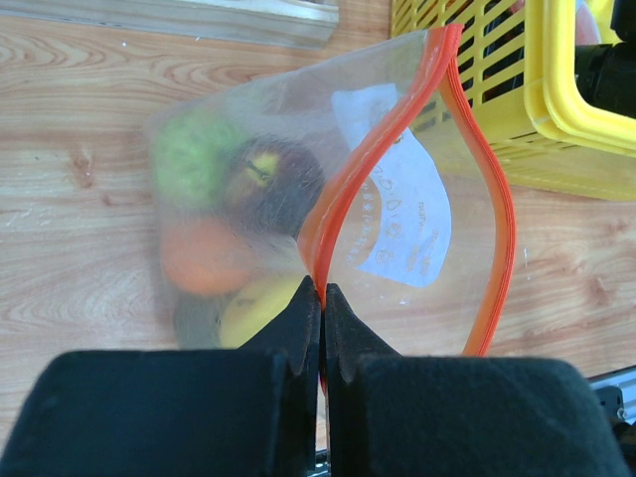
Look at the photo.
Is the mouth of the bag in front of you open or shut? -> The mouth of the bag is open.
Which of the surface at 177,229 or the orange-red zipper strip at pixel 373,159 is the shorter distance from the camera? -> orange-red zipper strip at pixel 373,159
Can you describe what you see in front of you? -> I see my dark gripper fingers at the edge of a clear bag with an orange-red zipper, which holds several colourful fruit-like items and lies on a wood-grain surface beside a yellow basket.
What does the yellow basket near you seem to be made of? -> It seems to be made of plastic.
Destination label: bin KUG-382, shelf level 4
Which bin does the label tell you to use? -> The label says bin KUG-382.
Work out whether the surface at 443,37 or the surface at 406,27 is the more distant one. -> surface at 406,27
